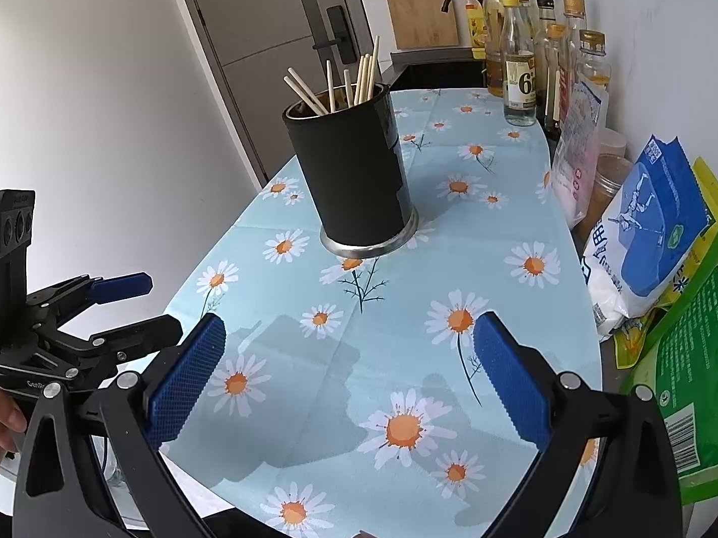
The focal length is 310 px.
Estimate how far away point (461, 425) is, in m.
0.179
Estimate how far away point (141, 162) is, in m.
1.206
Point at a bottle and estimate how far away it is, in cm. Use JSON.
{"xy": [517, 44], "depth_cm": 40.0}
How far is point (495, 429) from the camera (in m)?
0.167
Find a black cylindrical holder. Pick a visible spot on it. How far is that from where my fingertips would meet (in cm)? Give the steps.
Where the fingertips would meet: pixel (350, 316), depth ≈ 12.9 cm
Black cylindrical holder: pixel (349, 150), depth ≈ 26.4 cm
Forward = object depth - fingertip depth = 26.4 - 12.9 = 13.5 cm
Right of the fingertips ≈ 0.0 cm
Down from the fingertips ≈ -10.7 cm
Distance = sqrt(forward^2 + right^2 + down^2) = sqrt(13.5^2 + 0.0^2 + (-10.7)^2) = 17.2 cm
